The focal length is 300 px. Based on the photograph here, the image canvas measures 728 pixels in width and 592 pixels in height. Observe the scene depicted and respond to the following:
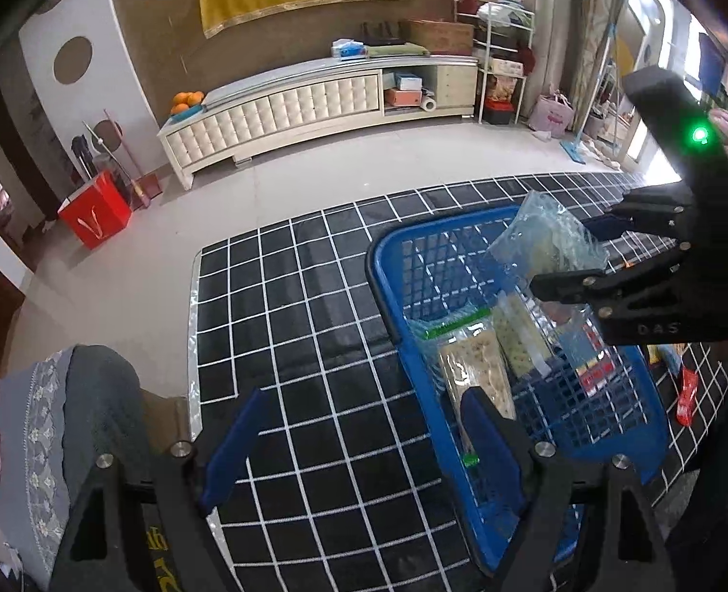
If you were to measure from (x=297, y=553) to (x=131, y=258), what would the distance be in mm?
1453

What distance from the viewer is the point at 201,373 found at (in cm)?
28.8

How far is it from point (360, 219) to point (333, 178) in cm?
90.2

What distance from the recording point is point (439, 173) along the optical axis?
46.53 inches

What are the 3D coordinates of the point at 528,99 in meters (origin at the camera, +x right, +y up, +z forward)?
(1.034, 1.247, 1.331)

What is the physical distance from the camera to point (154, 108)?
1.112 m

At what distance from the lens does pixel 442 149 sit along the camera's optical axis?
1.285 meters

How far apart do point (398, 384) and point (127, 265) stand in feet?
4.672

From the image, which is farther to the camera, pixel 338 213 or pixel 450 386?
pixel 338 213

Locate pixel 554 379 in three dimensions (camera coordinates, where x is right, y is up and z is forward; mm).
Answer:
(203, -86, 256)

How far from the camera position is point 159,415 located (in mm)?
471

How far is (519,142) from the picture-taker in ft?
4.428

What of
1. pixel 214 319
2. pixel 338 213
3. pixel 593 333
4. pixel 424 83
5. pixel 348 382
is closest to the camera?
pixel 593 333

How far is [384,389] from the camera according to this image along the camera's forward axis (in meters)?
0.271

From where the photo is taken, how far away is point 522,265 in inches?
6.81

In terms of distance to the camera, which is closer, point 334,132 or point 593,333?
point 593,333

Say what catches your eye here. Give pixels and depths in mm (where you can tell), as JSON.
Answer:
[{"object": "black grid-patterned table", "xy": [309, 332], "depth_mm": 309}, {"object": "cream cabinet", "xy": [309, 109], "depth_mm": 1216}, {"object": "grey cushioned seat", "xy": [68, 419]}, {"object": "blue plastic basket", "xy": [394, 294]}, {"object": "red bag", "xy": [93, 217]}, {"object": "red snack", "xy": [688, 394]}]

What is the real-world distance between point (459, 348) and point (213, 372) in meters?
0.255
